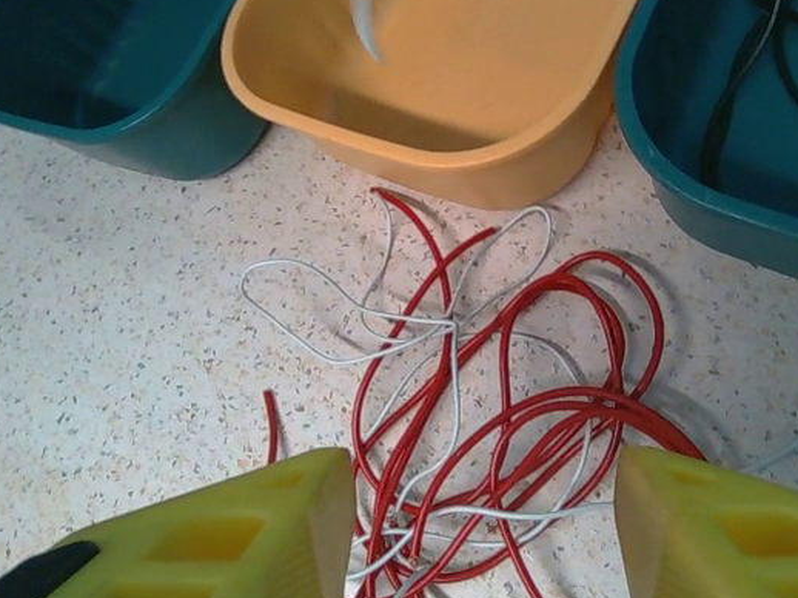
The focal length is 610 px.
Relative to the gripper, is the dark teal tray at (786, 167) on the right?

yes

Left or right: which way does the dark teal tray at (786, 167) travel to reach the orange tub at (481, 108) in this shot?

left

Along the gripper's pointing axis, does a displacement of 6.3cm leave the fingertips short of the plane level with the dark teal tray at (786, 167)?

yes

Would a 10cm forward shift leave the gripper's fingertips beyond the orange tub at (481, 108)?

no

